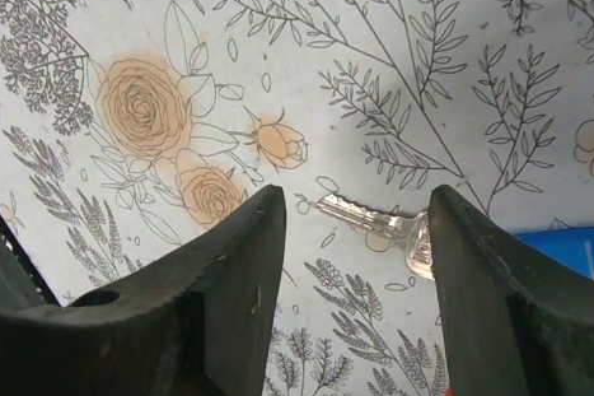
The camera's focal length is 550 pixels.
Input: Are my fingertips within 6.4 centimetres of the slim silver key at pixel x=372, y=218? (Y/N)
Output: Y.
